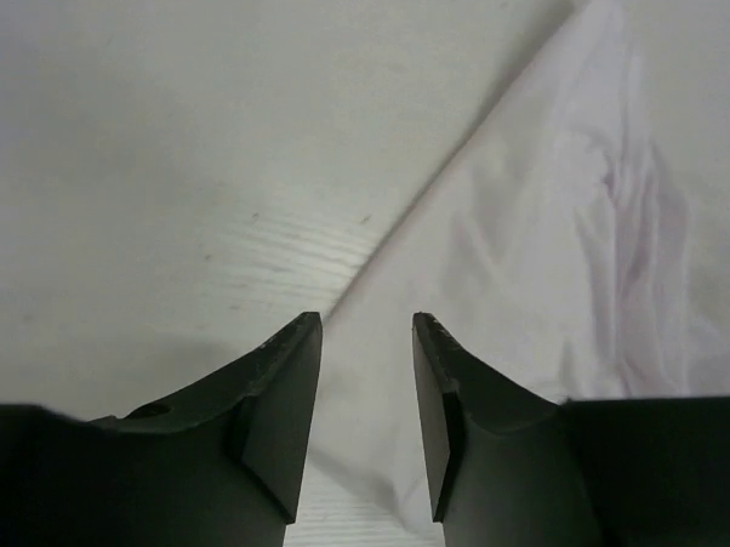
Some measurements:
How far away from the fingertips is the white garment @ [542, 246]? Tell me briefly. Around 18.3 centimeters to the white garment @ [542, 246].
